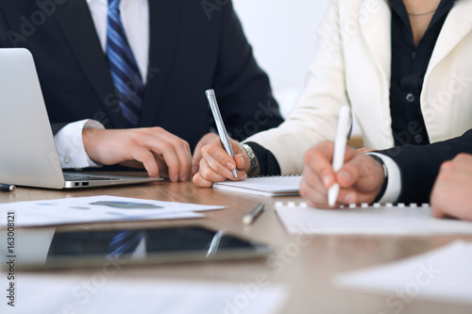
the notebook spiral binding @ (353, 206) tip-to-tip length:
18cm
the spiral notebook @ (264, 186) range from camera:
101cm
the notebook spiral binding @ (353, 206) z distance from camera:
84cm
Euclidean the shirt cuff @ (75, 144)–the notebook spiral binding @ (353, 206):
57cm
the shirt cuff @ (75, 144) depth from viewpoint:
124cm
